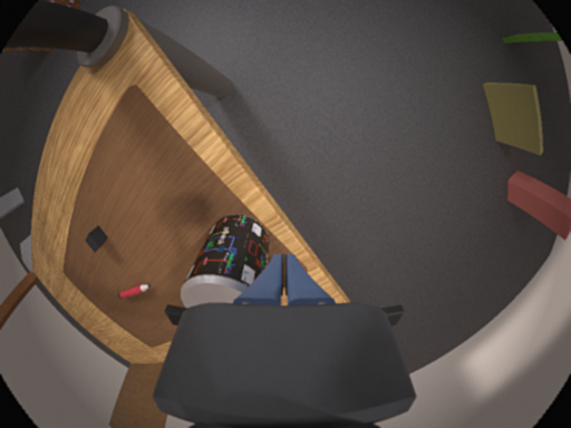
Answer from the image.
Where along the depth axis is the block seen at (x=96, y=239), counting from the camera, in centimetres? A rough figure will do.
I'd estimate 22 cm.
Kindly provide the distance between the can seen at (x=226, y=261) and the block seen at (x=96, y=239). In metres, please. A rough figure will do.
approx 0.26 m
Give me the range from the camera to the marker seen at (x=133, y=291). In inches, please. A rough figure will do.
11 in.
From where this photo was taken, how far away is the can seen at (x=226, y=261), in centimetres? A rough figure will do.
That's 15 cm.
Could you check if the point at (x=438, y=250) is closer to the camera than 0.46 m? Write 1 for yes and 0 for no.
0
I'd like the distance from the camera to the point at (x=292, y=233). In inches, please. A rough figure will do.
10 in, roughly.
